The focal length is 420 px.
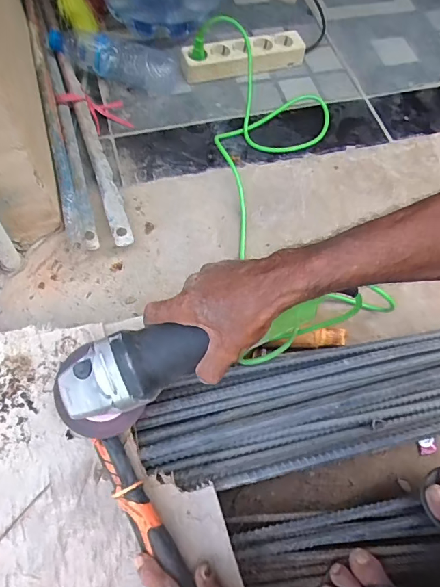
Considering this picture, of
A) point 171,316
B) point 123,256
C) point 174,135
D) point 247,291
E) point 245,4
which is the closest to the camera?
point 247,291

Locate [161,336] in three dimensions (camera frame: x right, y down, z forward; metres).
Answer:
(-0.055, 0.040, 0.390)

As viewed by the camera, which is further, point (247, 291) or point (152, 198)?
point (152, 198)

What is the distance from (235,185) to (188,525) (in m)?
0.504

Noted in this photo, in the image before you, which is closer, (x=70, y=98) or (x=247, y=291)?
(x=247, y=291)

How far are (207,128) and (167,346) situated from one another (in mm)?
505

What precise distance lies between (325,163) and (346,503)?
55.3 centimetres

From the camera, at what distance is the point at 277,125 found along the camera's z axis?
30.20 inches

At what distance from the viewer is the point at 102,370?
0.376m

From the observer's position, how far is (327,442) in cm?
55.0

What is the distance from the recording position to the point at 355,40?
0.905 m

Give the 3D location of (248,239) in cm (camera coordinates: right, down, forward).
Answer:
(4.7, -8.9, 69.1)

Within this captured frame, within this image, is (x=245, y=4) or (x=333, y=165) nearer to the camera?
(x=333, y=165)

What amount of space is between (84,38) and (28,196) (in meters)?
0.372

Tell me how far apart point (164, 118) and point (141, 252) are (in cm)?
27.4

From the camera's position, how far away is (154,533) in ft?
1.360

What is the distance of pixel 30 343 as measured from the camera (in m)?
0.513

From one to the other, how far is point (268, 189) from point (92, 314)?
36.0 centimetres

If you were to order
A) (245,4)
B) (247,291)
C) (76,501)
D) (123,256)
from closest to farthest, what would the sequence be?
(247,291) → (76,501) → (123,256) → (245,4)

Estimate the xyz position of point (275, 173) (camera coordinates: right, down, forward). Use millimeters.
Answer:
(97, -210, 728)

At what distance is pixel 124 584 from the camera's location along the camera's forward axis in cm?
42.9

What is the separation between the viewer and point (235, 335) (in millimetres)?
358

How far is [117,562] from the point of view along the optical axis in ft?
1.429
